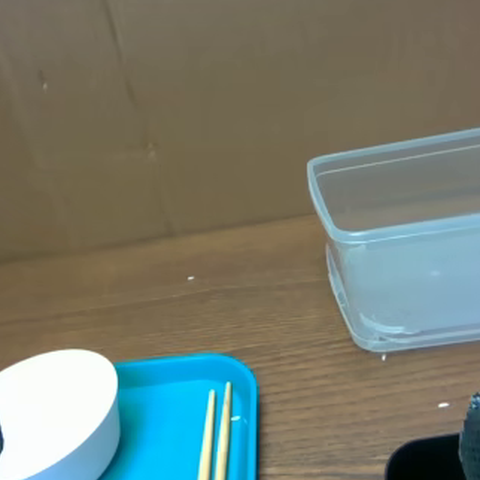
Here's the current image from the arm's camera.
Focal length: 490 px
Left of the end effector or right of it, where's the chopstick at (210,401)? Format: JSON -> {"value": "left"}
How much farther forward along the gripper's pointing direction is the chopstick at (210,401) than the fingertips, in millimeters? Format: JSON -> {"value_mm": 202}
